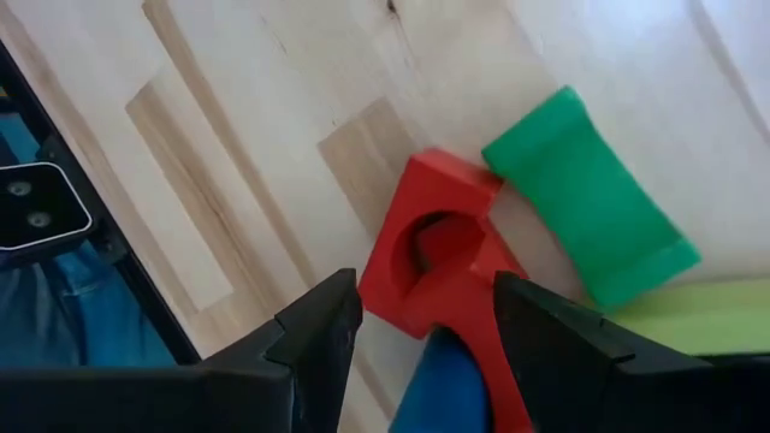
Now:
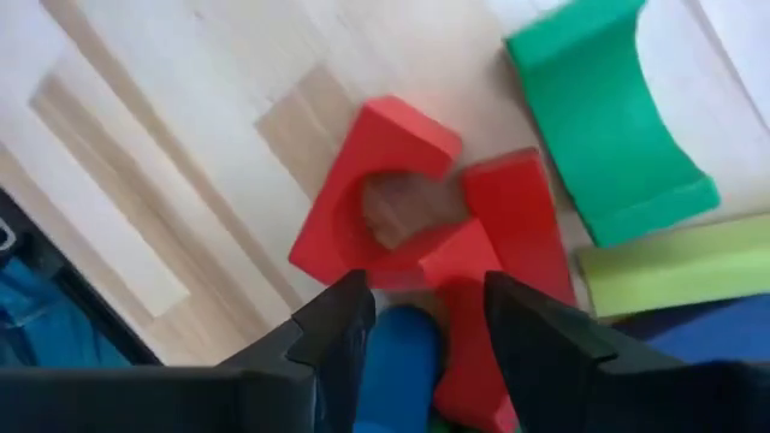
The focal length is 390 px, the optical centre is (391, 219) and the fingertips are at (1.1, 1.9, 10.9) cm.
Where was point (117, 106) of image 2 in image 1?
[198, 116]
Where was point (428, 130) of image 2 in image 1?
[476, 172]
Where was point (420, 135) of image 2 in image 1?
[466, 180]
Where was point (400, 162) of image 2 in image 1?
[450, 207]
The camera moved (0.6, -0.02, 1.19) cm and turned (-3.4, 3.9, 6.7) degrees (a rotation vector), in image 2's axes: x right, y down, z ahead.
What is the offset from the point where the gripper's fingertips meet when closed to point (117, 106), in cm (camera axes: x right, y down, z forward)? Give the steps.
Same point in image 1: (198, 116)
Lens distortion: small, but the parallax is too slight for a reliable depth
Depth ≈ 15.9 cm
Right of the camera ≈ -11.3 cm
Down from the camera ≈ -4.7 cm
From the fingertips = (right, down, depth) − fingertips = (-11.3, -4.7, 15.9) − (1.1, 1.9, 10.9) = (-12.4, -6.6, 5.0) cm
Between the fingers? no
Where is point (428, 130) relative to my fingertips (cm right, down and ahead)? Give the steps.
Same point in image 1: (476, 172)
Lens distortion: small
With the camera's turn undone = (476, 172) rotated by (3.4, -3.9, -6.7) degrees = (442, 141)
Shift in x = 442 − 428 = 14 px
Pixels from centre = 442 − 391 = 51 px
Depth = (focal length × move right − pixels from centre × move ahead) ÷ shift = (390 × 0.6 − 51 × 1.19) ÷ 14 = (234 − 60.69) ÷ 14 = 173.31 ÷ 14 = 12.4 cm
Right of the camera = (x − centre x) × depth ÷ focal length = (428 − 391) × 12.4 ÷ 390 = 1.2 cm
Down from the camera = (y − centre y) × depth ÷ focal length = (130 − 219) × 12.4 ÷ 390 = -2.8 cm
From the fingertips = (right, down, depth) − fingertips = (1.2, -2.8, 12.4) − (1.1, 1.9, 10.9) = (0.1, -4.7, 1.5) cm
Between the fingers? no
